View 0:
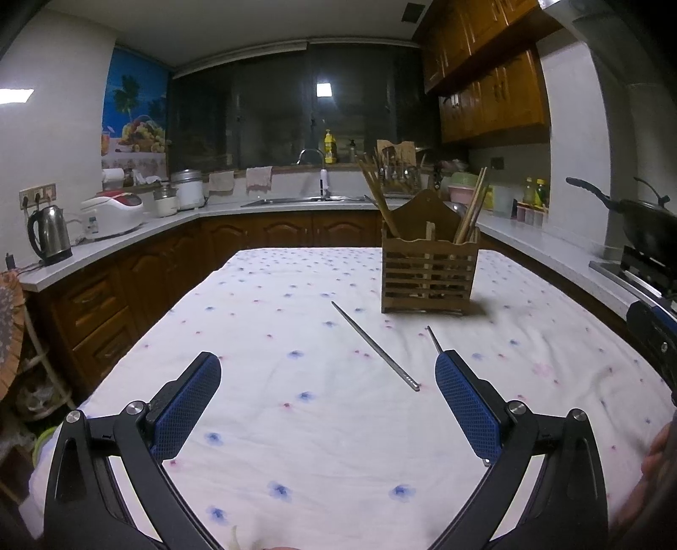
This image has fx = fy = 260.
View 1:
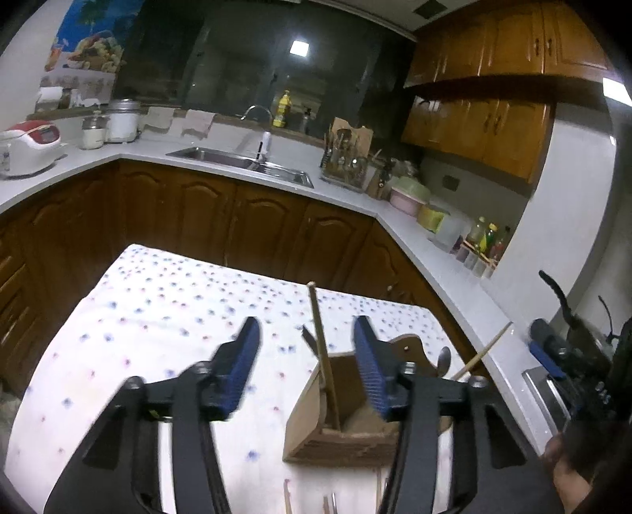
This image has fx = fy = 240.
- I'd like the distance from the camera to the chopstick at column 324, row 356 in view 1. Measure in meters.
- The camera is 0.163 m from the chopstick at column 324, row 356 in view 1.
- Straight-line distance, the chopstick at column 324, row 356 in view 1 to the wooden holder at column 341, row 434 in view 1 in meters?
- 0.078 m
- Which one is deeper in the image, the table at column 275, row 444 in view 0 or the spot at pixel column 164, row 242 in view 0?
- The spot at pixel column 164, row 242 in view 0 is the more distant one.
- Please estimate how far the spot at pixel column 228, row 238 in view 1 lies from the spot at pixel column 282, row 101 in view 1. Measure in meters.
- The distance is about 0.945 m.
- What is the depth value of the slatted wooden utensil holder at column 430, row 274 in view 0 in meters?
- Looks like 0.356 m.
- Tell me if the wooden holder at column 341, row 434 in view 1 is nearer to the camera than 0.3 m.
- Yes.
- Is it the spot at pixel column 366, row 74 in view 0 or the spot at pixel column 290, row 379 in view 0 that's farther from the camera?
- It would be the spot at pixel column 366, row 74 in view 0.
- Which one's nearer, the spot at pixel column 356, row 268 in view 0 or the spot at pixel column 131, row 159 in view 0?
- The spot at pixel column 356, row 268 in view 0 is the nearer one.
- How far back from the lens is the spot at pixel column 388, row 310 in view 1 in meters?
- 0.555 m from the camera.
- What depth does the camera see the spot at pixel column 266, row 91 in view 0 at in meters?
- The camera is 1.768 m from the spot at pixel column 266, row 91 in view 0.
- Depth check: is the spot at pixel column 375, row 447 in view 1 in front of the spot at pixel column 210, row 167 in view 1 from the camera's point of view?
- Yes.
